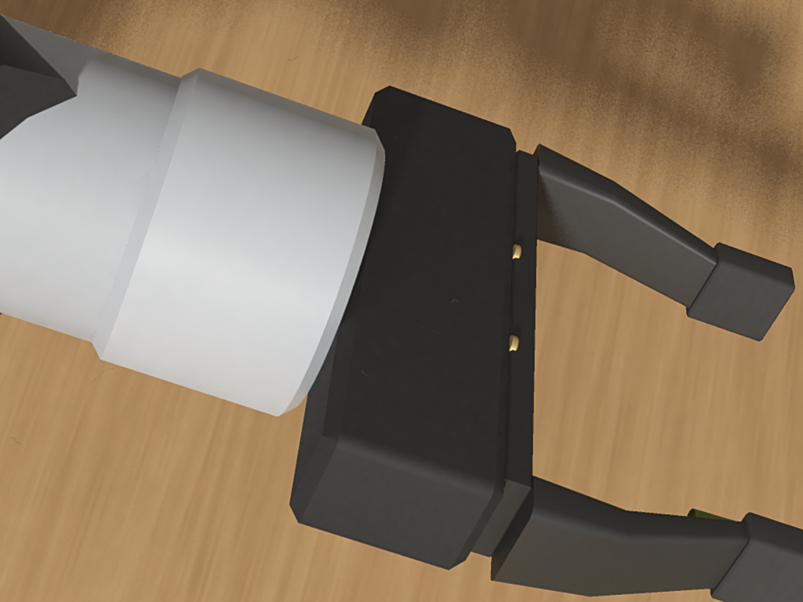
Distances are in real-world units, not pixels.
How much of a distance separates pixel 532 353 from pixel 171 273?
8.2 centimetres

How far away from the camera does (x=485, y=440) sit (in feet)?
1.225

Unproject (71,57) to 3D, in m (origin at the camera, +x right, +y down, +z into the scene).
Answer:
(-0.070, -0.052, 0.391)

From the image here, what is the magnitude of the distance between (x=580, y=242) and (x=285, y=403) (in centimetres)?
11.0

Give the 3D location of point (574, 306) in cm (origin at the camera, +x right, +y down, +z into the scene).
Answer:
(6.0, 0.2, 63.7)

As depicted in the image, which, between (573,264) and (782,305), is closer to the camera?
(782,305)

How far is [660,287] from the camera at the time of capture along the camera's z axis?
0.474m

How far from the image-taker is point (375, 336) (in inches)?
15.17

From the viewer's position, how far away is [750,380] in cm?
61.9

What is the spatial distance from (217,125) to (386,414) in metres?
0.072

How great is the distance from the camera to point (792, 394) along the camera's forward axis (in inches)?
24.24

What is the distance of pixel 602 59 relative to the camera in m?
0.696

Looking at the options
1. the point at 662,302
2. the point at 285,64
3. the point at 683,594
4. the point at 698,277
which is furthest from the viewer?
the point at 285,64

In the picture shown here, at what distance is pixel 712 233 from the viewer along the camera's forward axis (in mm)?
652

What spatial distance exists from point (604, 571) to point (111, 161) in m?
0.132

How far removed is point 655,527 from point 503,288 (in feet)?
0.224

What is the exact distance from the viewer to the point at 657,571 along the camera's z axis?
38.4 cm

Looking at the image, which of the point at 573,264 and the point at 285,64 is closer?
the point at 573,264

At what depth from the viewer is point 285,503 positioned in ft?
1.967

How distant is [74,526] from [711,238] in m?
0.241

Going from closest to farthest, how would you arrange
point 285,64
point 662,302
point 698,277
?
1. point 698,277
2. point 662,302
3. point 285,64

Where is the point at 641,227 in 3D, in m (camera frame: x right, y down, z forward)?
(0.061, -0.019, 0.468)

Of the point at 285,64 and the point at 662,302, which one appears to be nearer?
the point at 662,302
